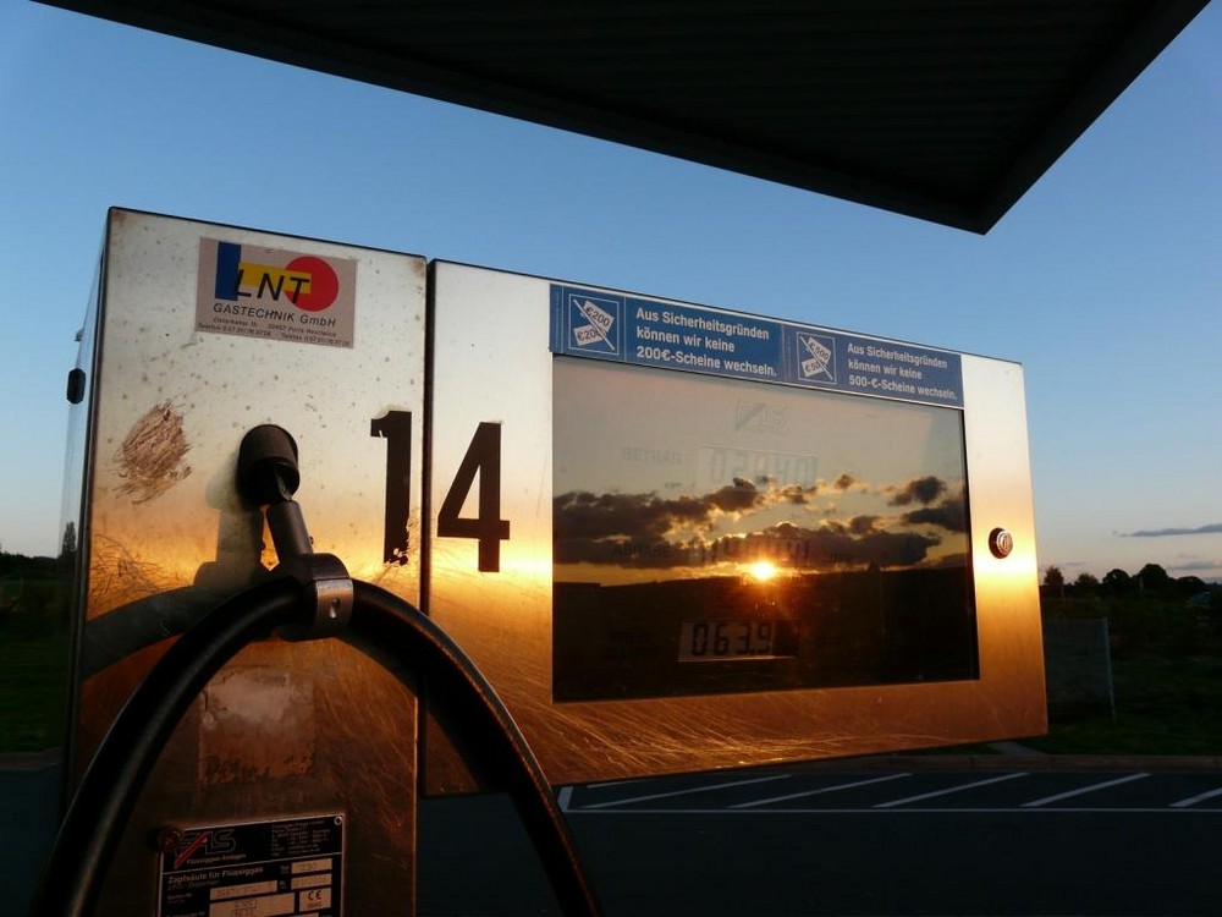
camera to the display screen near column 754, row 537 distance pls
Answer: I'd say 1.6 metres.
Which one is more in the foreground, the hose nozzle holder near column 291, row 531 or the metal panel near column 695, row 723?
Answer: The nearer one is the hose nozzle holder.
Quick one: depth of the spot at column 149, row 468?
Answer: Somewhere near 1.3 metres.
